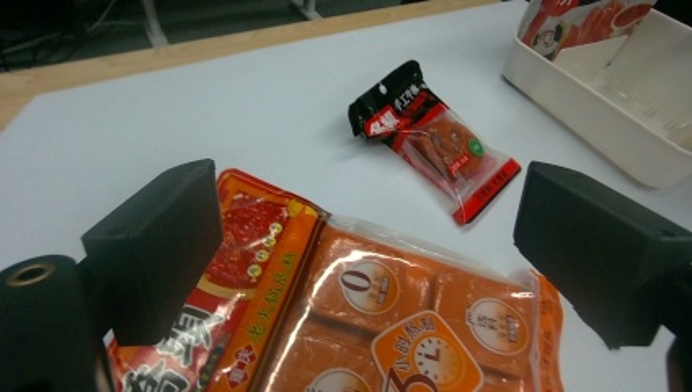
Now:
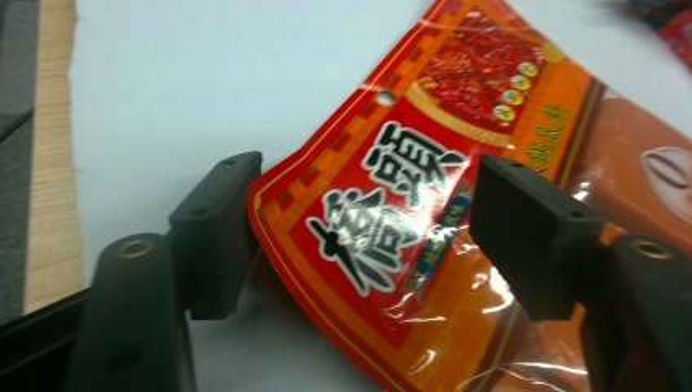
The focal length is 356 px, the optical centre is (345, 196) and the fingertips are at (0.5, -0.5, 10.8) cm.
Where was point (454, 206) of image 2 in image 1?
[213, 356]
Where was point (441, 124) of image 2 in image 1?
[209, 294]
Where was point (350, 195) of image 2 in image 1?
[141, 370]
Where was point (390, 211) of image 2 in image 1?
[169, 373]
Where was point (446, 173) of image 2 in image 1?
[209, 332]
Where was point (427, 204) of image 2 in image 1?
[195, 360]
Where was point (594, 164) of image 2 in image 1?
[307, 292]
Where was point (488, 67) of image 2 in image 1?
[247, 236]
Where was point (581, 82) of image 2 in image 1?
[310, 226]
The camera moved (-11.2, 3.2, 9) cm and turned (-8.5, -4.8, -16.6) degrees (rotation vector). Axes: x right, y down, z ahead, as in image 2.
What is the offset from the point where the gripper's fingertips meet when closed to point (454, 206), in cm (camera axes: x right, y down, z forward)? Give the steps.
Match in image 1: (213, 356)
Lens distortion: small
Without the rotation = (213, 356) rotated by (8.5, 4.8, 16.6) degrees = (221, 257)
Shift in x = 221 − 454 = -233 px
Pixels from centre = 221 − 345 = -124 px
Depth = (focal length × move right − pixels from centre × move ahead) / shift = (356 × (-11.2) − (-124) × 9) / (-233) = (-3987.2 − (-1116)) / (-233) = -2871.2 / (-233) = 12.3 cm
Right of the camera = (x − centre x) × depth / focal length = (454 − 345) × 12.3 / 356 = 3.8 cm
Down from the camera = (y − centre y) × depth / focal length = (206 − 196) × 12.3 / 356 = 0.3 cm
Offset = (right, down, depth) − fingertips = (3.8, 0.3, 12.3) − (0.5, -0.5, 10.8) = (3.3, 0.8, 1.5) cm
Is that point where the fingertips would close? maybe
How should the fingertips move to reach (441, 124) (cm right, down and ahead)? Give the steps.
Match in image 1: (209, 294)
Lens distortion: small
Without the rotation = (209, 294) rotated by (8.5, 4.8, 16.6) degrees = (231, 202)
Shift in x = 231 − 441 = -210 px
Pixels from centre = 231 − 345 = -114 px
Depth = (focal length × move right − pixels from centre × move ahead) / shift = (356 × (-11.2) − (-114) × 9) / (-210) = (-3987.2 − (-1026)) / (-210) = -2961.2 / (-210) = 14.1 cm
Right of the camera = (x − centre x) × depth / focal length = (441 − 345) × 14.1 / 356 = 3.8 cm
Down from the camera = (y − centre y) × depth / focal length = (124 − 196) × 14.1 / 356 = -2.9 cm
Offset = (right, down, depth) − fingertips = (3.8, -2.9, 14.1) − (0.5, -0.5, 10.8) = (3.3, -2.4, 3.3) cm
Is that point where the fingertips would close? no
